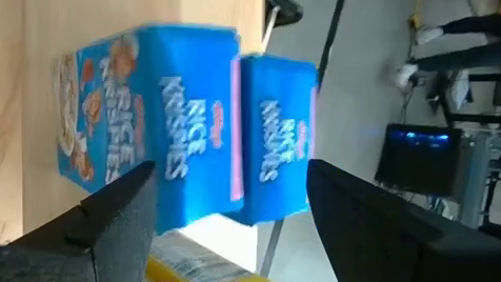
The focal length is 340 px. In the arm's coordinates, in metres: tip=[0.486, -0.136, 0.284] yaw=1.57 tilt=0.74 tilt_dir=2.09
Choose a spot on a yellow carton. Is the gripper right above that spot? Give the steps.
Yellow carton: pixel (199, 278)
Going straight down, the gripper lands at: (209, 167)
Offset right in the picture ≈ 0.025 m (as if seen from straight overhead; perspective puts the point's pixel left of the landing spot)
Offset up in the picture ≈ -0.061 m
Picture right, in the arm's axes = (cos(yaw), sin(yaw)) = (cos(1.57), sin(1.57)) = (0.001, 1.000)
Picture up, in the arm's axes = (-sin(yaw), cos(yaw)) = (-1.000, 0.001)
Move = offset right × picture right + offset up × picture up = 0.025 × (0.001, 1.000) + (-0.061) × (-1.000, 0.001) = (0.061, 0.025) m
New position = tip + move = (0.486, -0.136) + (0.061, 0.025) = (0.547, -0.111) m
Distance to move = √(0.061² + 0.025²) = 0.066 m
Lined up (within 0.02 m)? 0.066 ≥ 0.02, so no
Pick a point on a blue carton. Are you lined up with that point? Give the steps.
Blue carton: pixel (278, 79)
Going straight down, the gripper lands at: (209, 167)
Offset right in the picture ≈ 0.038 m
Offset up in the picture ≈ 0.034 m
Picture right, in the arm's axes = (cos(yaw), sin(yaw)) = (cos(1.57), sin(1.57)) = (0.001, 1.000)
Picture up, in the arm's axes = (-sin(yaw), cos(yaw)) = (-1.000, 0.001)
Move = offset right × picture right + offset up × picture up = 0.038 × (0.001, 1.000) + 0.034 × (-1.000, 0.001) = (-0.034, 0.038) m
New position = tip + move = (0.486, -0.136) + (-0.034, 0.038) = (0.452, -0.098) m
Distance to move = √((-0.034)² + 0.038²) = 0.051 m
Lined up (within 0.02 m)? 0.051 ≥ 0.02, so no
